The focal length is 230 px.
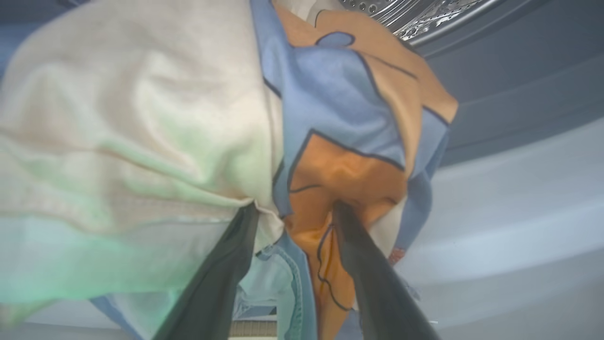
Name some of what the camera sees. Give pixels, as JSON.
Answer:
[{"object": "clothes", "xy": [330, 117]}, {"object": "steel drum", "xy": [424, 18]}]

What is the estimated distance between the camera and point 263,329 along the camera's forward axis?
188mm
